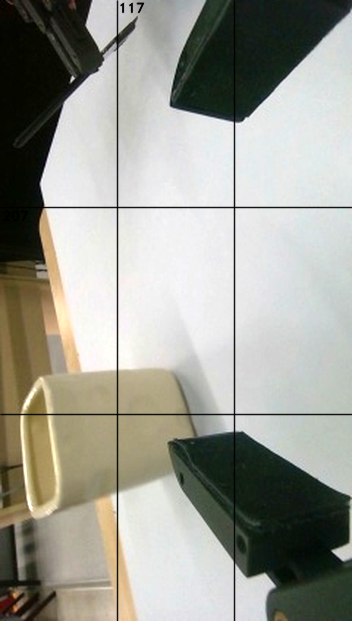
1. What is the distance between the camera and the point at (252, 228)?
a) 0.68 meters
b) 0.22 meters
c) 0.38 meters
b) 0.22 meters
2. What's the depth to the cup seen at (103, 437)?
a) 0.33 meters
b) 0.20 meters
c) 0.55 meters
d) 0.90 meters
b) 0.20 meters
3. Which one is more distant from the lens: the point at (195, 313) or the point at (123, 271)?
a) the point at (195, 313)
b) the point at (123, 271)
b) the point at (123, 271)
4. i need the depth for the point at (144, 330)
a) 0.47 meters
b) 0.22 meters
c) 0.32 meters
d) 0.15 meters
c) 0.32 meters
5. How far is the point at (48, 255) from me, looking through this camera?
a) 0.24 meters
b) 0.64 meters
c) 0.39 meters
b) 0.64 meters
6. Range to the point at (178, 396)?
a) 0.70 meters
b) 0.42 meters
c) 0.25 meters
c) 0.25 meters
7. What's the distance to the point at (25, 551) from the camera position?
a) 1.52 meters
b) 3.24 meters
b) 3.24 meters
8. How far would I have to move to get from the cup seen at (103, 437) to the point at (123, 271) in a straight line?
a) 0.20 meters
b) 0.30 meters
a) 0.20 meters
